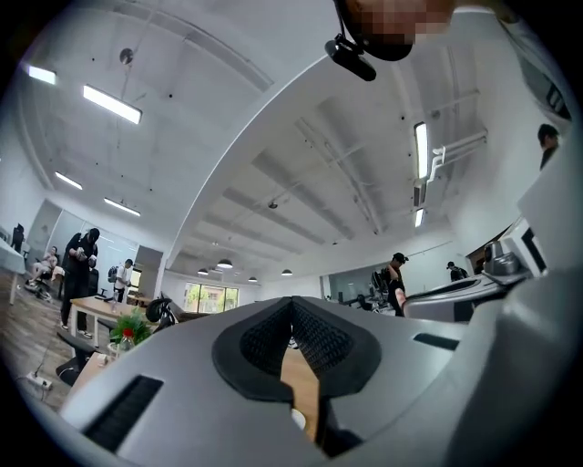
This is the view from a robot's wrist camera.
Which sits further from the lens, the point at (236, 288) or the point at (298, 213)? the point at (236, 288)
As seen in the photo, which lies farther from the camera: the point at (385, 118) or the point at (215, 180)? the point at (385, 118)
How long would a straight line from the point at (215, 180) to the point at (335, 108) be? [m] 2.02 meters
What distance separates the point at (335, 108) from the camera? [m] 1.63 meters
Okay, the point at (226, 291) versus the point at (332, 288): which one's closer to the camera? the point at (332, 288)
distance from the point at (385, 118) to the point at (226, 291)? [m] 9.60 meters
